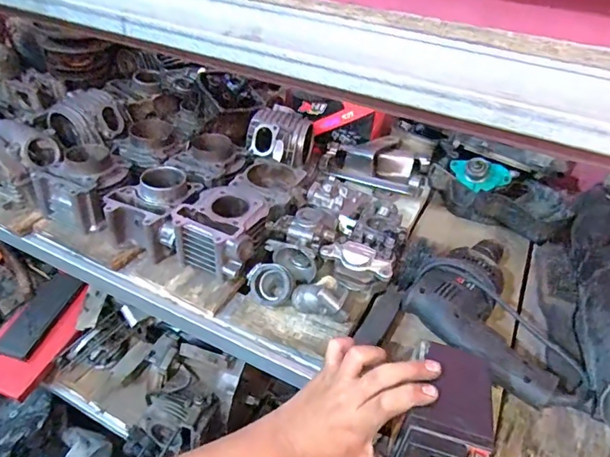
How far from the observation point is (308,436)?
1.403 feet

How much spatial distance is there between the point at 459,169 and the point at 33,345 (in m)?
1.05

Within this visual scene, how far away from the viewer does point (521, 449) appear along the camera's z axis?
47.3cm

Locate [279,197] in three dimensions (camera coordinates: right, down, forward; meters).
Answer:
(-0.038, -0.047, 0.691)

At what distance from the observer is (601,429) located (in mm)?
494

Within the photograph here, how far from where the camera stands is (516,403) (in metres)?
0.51

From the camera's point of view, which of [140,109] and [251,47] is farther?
[140,109]

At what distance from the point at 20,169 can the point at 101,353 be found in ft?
1.99

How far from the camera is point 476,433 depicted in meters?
0.36

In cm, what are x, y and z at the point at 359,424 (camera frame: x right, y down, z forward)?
(4.9, 17.5, 40.9)

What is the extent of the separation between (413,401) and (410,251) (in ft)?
0.96

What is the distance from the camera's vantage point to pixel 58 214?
67.4 cm

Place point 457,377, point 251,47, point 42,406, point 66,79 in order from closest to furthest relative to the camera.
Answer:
1. point 251,47
2. point 457,377
3. point 66,79
4. point 42,406

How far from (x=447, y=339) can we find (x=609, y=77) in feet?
1.14

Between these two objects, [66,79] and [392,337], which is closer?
[392,337]

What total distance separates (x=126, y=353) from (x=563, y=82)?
1134 mm

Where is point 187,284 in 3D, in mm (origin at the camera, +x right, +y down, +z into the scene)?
(-160, 77, 627)

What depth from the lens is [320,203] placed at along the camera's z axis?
711 millimetres

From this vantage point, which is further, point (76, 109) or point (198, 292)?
point (76, 109)

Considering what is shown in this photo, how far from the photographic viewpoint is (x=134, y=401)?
1.09 m

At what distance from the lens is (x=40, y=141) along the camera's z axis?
706 mm

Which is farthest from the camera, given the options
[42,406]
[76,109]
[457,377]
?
[42,406]

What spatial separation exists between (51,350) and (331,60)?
3.644ft
